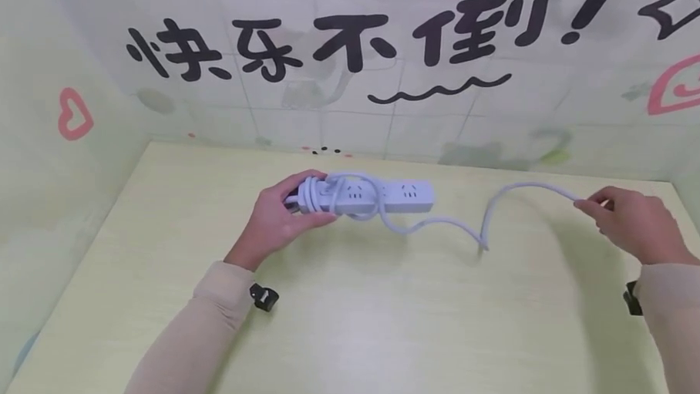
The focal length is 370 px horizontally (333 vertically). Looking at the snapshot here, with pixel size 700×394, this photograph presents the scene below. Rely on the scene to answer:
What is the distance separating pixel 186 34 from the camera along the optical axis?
0.473 m

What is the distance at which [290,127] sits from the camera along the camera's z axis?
0.661 m

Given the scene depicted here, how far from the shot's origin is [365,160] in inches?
28.76

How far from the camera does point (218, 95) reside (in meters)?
0.585

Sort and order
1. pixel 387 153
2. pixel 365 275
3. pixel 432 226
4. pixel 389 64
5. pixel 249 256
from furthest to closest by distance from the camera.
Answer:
1. pixel 387 153
2. pixel 432 226
3. pixel 365 275
4. pixel 389 64
5. pixel 249 256

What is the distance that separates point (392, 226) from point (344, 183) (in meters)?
0.088

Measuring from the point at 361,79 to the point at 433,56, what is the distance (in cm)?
10.5

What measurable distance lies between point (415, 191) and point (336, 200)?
105 mm

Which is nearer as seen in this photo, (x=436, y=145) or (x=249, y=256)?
(x=249, y=256)

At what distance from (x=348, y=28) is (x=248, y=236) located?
0.320 metres

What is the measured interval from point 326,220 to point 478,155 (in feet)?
1.196

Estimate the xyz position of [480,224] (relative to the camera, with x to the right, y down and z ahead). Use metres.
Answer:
(0.220, 0.051, 0.651)

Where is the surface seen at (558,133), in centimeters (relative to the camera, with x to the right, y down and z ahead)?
(33.9, -11.6, 62.8)

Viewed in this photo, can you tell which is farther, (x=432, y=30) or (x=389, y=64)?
(x=389, y=64)

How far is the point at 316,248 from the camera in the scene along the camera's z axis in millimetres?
612

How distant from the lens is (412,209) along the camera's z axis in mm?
482

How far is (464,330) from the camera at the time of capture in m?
0.542

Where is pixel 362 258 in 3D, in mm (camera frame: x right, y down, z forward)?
(19, 109, 607)

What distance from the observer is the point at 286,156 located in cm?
73.7

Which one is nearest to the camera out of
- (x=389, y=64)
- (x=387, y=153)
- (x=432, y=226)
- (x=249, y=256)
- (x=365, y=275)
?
(x=249, y=256)

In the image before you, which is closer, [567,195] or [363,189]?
[363,189]

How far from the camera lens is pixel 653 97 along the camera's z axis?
21.62 inches

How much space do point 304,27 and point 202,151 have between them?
37.0cm
